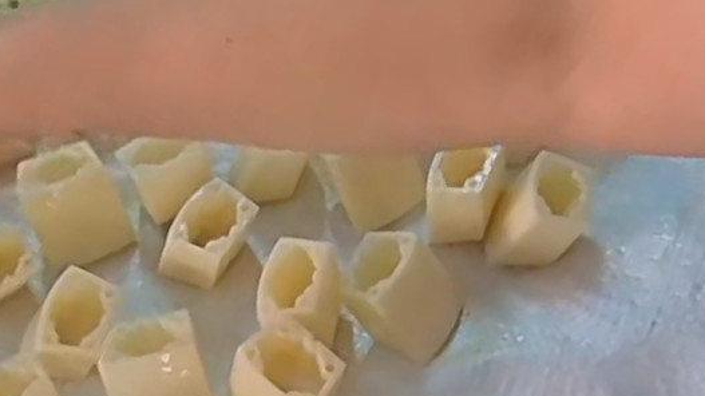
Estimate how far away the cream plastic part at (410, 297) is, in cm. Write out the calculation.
Endpoints: (356, 247), (450, 340)
Physical size ≈ 5.2 cm
Size in the image = √((450 - 356)² + (340 - 247)²) = 132 px
Focal length ≈ 900 px
Distance = focal length · physical size / size in the image = 900 · 5.2 / 132 = 35.5 cm
